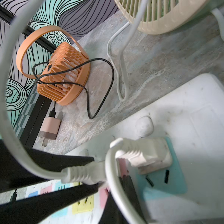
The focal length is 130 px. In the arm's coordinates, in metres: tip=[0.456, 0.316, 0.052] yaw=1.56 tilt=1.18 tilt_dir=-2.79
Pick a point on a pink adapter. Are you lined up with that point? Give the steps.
Pink adapter: at (50, 127)
Going straight down, the gripper lands at: (148, 186)
Error right in the image ≈ -0.227 m
Error up in the image ≈ 0.118 m
Image right, in the arm's axes = (cos(yaw), sin(yaw)) = (cos(1.56), sin(1.56)) = (0.011, 1.000)
Image up, in the arm's axes = (-sin(yaw), cos(yaw)) = (-1.000, 0.011)
Move = error right × image right + error up × image up = -0.227 × (0.011, 1.000) + 0.118 × (-1.000, 0.011) = (-0.120, -0.226) m
Target = tip + move = (0.456, 0.316) + (-0.120, -0.226) = (0.336, 0.090) m
Distance to move = √((-0.120)² + (-0.226)²) = 0.256 m
Lined up (within 0.02 m)? 0.256 ≥ 0.02, so no
